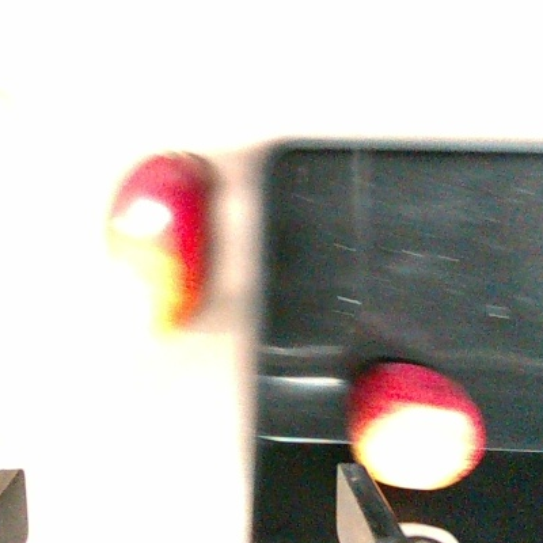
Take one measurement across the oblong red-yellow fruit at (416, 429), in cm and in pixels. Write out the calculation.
Physical span ≈ 7.6 cm
Endpoints: (416, 365), (416, 489)
Span in the image = 489 − 365 = 124 px
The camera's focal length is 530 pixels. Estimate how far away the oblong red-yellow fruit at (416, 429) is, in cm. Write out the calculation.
Distance from the camera = focal length × physical span ÷ span in the image = 530 × 7.6 ÷ 124 = 32.5 cm
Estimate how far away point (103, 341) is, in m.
0.367
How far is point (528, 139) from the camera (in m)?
0.298
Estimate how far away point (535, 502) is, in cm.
34.2
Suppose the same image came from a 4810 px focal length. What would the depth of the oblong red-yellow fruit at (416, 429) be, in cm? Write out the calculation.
Distance from the camera = focal length × physical span ÷ span in the image = 4810 × 7.6 ÷ 124 = 294.8 cm
